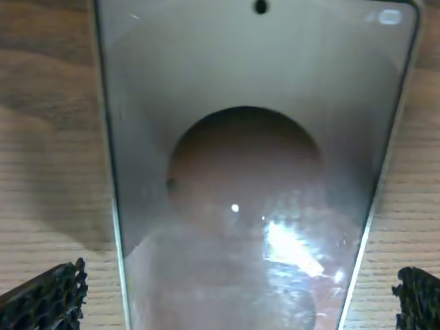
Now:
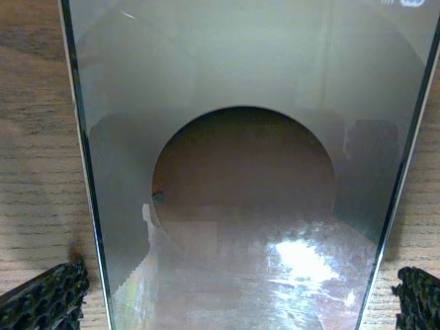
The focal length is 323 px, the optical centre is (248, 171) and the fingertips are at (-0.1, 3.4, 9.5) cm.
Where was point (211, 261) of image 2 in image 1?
[215, 241]
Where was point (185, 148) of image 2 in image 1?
[195, 143]
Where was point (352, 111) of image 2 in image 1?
[340, 111]
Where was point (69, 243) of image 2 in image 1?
[90, 228]
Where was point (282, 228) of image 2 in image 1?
[278, 213]
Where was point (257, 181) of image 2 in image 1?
[257, 172]
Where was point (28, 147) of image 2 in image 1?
[56, 141]
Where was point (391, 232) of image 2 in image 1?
[373, 218]
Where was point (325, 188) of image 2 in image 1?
[317, 179]
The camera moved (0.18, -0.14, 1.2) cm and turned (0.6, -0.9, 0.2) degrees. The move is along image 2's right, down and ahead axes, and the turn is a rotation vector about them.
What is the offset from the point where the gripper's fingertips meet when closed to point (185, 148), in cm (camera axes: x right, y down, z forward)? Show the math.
Same point in image 1: (195, 143)
Lens distortion: small
Without the rotation = (195, 143) rotated by (-0.6, 0.9, -0.2) degrees = (200, 147)
Shift in x = 200 - 185 = 15 px
Pixels from centre = 200 - 248 = -48 px
Depth = (focal length * move right - pixels from centre * move ahead) / shift = (323 * 0.18 - (-48) * 1.2) / 15 = (58.14 - (-57.6)) / 15 = 115.74 / 15 = 7.7 cm
Right of the camera = (x - centre x) * depth / focal length = (185 - 248) * 7.7 / 323 = -1.5 cm
Down from the camera = (y - centre y) * depth / focal length = (148 - 171) * 7.7 / 323 = -0.5 cm
From the fingertips = (right, down, depth) - fingertips = (-1.5, -0.5, 7.7) - (-0.1, 3.4, 9.5) = (-1.4, -3.9, -1.8) cm
Between the fingers? no
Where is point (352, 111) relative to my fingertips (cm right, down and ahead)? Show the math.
Same point in image 1: (340, 111)
Lens distortion: small
Without the rotation = (340, 111) rotated by (-0.6, 0.9, -0.2) degrees = (345, 114)
Shift in x = 345 - 352 = -7 px, too small to triangulate
Depth: about 7.9 cm
Right of the camera = (x - centre x) * depth / focal length = (352 - 248) * 7.9 / 323 = 2.5 cm
Down from the camera = (y - centre y) * depth / focal length = (111 - 171) * 7.9 / 323 = -1.5 cm
From the fingertips = (right, down, depth) - fingertips = (2.5, -1.5, 7.9) - (-0.1, 3.4, 9.5) = (2.6, -4.9, -1.6) cm
Between the fingers? no
